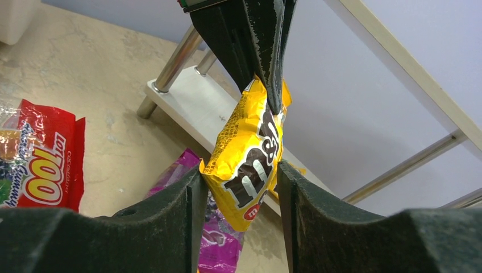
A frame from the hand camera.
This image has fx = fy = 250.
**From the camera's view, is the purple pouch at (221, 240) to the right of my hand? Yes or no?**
no

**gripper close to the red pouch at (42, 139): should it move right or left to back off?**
right

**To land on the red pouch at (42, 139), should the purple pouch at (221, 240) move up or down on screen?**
up

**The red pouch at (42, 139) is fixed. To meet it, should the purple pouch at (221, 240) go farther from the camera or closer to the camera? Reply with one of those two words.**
closer

